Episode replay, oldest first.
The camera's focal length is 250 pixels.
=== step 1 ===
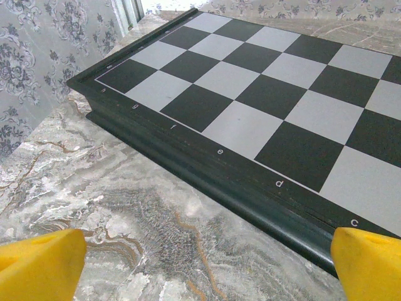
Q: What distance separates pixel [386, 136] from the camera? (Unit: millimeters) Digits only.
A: 149
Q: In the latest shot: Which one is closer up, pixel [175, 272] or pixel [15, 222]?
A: pixel [175, 272]
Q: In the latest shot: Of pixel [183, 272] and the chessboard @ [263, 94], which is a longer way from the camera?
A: chessboard @ [263, 94]
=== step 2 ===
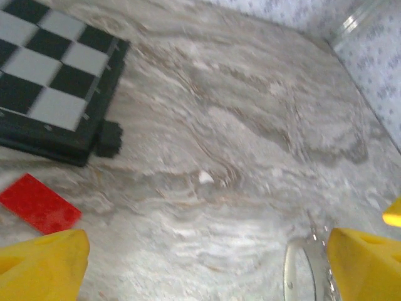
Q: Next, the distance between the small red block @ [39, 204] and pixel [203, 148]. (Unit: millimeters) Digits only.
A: 208
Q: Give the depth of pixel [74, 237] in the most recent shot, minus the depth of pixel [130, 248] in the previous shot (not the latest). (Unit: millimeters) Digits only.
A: -74
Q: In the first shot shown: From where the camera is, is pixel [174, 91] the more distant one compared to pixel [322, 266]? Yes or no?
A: Yes
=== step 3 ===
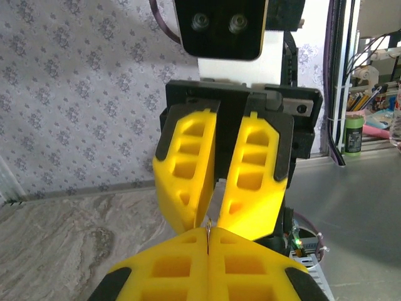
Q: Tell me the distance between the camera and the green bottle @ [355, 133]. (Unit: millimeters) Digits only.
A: 658
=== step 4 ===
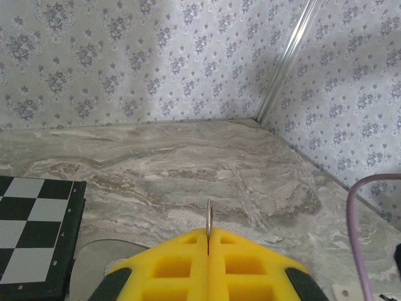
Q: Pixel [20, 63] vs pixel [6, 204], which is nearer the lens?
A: pixel [6, 204]
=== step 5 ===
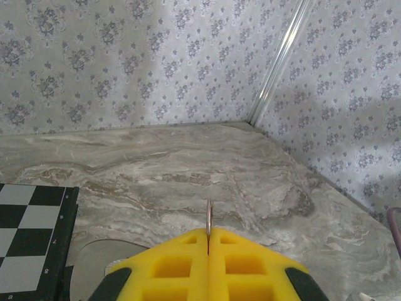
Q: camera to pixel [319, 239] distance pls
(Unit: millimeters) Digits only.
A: 521
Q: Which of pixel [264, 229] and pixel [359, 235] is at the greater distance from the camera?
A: pixel [359, 235]
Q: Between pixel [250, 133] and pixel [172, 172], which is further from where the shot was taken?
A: pixel [250, 133]
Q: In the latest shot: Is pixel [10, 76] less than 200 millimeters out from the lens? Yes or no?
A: No
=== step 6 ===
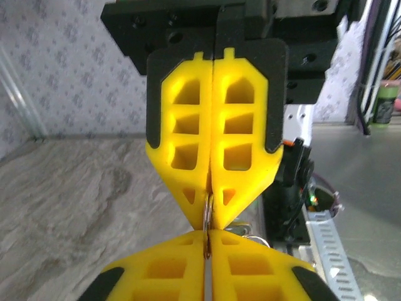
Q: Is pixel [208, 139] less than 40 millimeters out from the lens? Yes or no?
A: No
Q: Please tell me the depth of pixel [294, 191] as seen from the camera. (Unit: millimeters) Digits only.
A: 423
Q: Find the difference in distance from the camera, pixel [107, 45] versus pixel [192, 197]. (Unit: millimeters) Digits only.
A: 574
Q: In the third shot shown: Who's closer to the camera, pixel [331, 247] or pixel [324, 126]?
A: pixel [331, 247]
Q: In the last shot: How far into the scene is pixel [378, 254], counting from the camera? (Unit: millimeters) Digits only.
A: 375
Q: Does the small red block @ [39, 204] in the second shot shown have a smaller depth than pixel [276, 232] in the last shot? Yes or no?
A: Yes
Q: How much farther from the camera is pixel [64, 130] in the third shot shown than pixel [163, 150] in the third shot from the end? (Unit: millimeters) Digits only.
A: 109
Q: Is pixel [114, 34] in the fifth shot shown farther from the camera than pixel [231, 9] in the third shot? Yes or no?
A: Yes
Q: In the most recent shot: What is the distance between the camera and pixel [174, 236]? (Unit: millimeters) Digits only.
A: 438
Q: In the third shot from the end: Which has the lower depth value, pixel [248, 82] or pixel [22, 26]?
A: pixel [22, 26]
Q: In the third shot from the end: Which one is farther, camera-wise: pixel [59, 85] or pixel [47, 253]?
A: pixel [59, 85]
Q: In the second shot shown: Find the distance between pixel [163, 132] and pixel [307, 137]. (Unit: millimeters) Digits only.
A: 294
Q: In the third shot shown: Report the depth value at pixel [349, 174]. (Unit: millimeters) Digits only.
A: 628
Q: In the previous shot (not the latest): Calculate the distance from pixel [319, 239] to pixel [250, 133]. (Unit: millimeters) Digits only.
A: 446
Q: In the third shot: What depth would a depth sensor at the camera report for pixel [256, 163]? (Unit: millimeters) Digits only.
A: 117
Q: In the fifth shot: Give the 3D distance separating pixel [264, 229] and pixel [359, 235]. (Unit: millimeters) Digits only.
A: 259
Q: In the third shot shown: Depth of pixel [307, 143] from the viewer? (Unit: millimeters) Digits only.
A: 154
